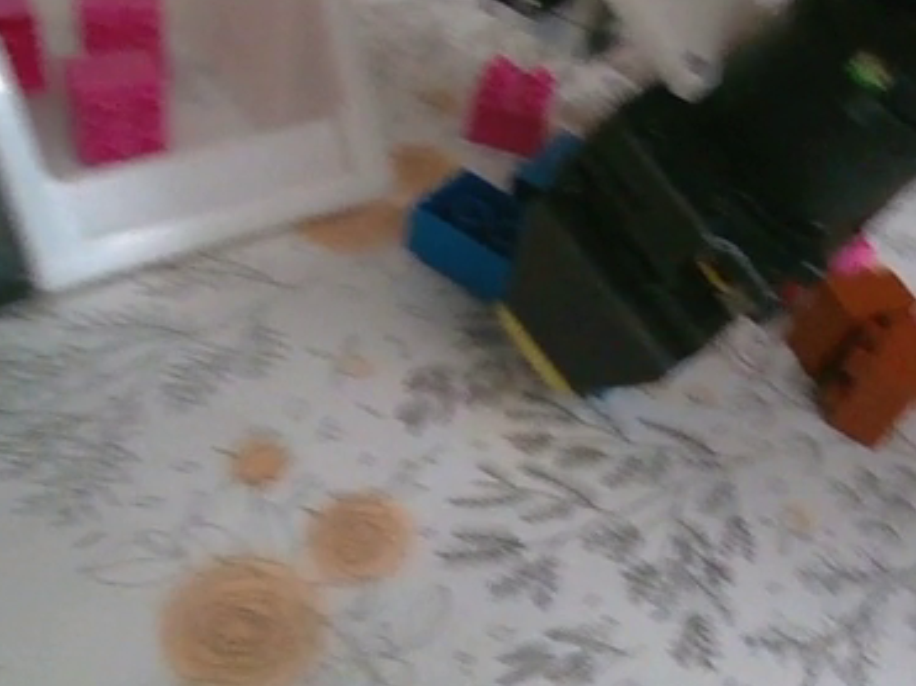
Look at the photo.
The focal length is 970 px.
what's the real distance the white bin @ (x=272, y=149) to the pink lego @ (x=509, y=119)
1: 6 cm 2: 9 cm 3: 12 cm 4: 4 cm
3
